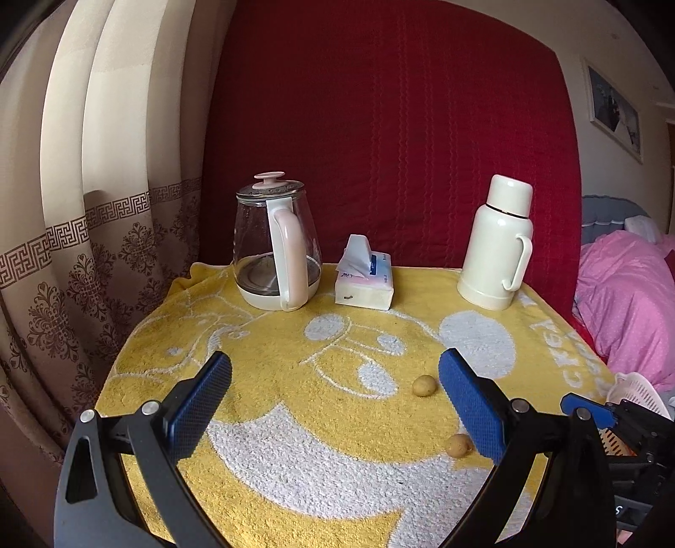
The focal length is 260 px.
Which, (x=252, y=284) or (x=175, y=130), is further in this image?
(x=175, y=130)

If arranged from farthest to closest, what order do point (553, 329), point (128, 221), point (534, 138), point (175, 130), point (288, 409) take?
point (534, 138) > point (175, 130) > point (128, 221) > point (553, 329) > point (288, 409)

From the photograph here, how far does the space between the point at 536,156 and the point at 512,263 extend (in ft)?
2.869

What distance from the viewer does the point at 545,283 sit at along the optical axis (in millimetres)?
884

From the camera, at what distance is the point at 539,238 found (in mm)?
858

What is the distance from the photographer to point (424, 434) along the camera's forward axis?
8.74 inches

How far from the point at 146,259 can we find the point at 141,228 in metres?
0.085

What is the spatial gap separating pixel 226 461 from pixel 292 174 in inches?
34.88

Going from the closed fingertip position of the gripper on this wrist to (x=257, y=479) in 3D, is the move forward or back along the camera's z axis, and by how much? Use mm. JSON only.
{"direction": "forward", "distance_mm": 42}

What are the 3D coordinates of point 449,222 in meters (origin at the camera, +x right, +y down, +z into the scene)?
(0.427, -0.207, 0.889)

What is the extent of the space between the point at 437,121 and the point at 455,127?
80 mm

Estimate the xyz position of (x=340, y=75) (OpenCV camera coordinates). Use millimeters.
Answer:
(21, -773, 770)

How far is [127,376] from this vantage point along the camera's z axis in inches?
9.21

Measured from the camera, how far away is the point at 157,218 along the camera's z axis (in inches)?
24.89

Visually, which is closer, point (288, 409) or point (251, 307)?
point (288, 409)

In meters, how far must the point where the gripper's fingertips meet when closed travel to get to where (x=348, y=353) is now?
0.200

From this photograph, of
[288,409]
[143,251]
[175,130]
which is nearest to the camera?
[288,409]

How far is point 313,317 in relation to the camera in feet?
1.296

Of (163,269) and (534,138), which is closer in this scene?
(163,269)

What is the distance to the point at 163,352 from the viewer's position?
0.287 metres

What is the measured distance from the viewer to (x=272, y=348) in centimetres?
32.4

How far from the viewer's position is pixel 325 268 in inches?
20.60

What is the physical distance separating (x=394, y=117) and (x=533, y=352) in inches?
34.34

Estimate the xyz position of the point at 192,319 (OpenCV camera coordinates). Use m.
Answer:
(-0.220, 0.064, 0.357)

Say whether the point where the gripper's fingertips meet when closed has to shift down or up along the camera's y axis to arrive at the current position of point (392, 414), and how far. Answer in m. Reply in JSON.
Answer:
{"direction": "down", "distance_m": 0.112}

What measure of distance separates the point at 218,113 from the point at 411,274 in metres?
0.966

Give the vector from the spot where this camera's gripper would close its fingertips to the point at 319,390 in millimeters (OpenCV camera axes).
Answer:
(-17, 93, 145)
